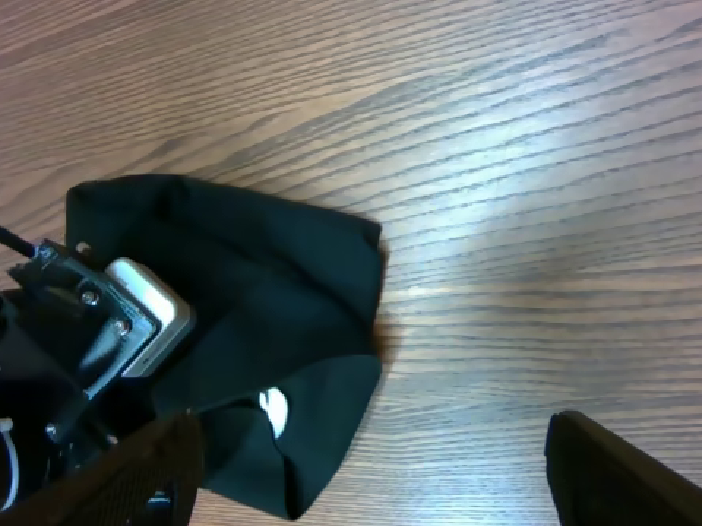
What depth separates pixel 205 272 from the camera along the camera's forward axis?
30.5 cm

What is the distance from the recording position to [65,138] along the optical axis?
0.361m

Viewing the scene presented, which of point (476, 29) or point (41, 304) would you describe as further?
point (476, 29)

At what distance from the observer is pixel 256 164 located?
31.0cm

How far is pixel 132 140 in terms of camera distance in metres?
0.341

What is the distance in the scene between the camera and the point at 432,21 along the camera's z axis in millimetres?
263

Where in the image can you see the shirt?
(275, 278)

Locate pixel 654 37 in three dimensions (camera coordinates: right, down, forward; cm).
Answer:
(15.2, -11.3, 22.8)

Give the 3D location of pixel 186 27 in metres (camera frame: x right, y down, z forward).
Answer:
(-0.108, -0.156, 0.315)

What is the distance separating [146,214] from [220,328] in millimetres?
100

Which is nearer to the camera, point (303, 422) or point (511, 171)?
point (511, 171)

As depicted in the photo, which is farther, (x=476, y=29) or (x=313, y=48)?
(x=313, y=48)

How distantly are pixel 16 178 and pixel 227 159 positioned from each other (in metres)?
0.193

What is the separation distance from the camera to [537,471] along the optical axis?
0.900 feet

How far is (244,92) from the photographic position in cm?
30.7

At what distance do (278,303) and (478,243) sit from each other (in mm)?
125

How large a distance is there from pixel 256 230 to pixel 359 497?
0.624 feet

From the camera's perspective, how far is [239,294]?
11.66 inches
